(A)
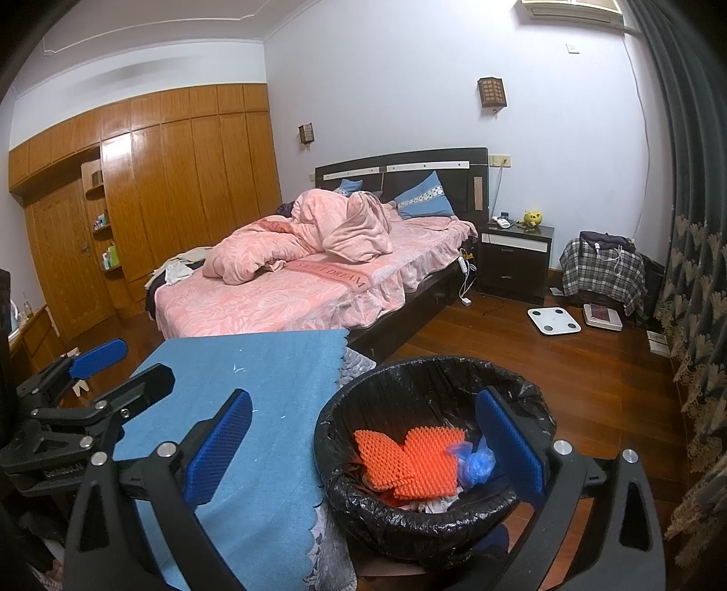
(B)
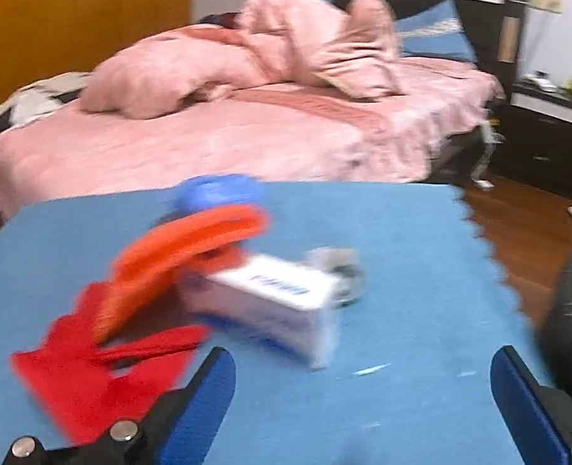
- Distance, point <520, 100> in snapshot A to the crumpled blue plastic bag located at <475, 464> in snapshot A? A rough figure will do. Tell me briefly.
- About 2.2 m apart.
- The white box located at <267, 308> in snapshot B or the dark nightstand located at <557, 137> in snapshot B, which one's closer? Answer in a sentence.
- The white box is closest.
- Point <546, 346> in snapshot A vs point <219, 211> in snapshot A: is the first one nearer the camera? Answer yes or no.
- Yes.
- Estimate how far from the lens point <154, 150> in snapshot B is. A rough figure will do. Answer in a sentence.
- Its depth is about 0.7 m.
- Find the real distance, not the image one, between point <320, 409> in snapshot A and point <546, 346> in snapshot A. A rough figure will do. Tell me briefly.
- Estimated: 1.3 m.
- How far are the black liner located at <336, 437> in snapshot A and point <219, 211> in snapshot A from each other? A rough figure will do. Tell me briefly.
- About 3.5 m apart.
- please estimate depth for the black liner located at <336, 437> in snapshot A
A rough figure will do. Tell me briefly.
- Somewhere near 0.4 m.
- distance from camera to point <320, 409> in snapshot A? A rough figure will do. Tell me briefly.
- 0.5 m, roughly.
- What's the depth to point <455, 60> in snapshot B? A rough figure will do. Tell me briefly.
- Depth: 1.7 m.
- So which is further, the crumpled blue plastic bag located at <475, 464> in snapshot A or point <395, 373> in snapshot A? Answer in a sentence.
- I'd go with point <395, 373> in snapshot A.
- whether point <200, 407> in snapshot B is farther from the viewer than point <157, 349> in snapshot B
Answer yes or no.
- No.
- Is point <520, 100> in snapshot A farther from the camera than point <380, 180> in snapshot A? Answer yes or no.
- No.
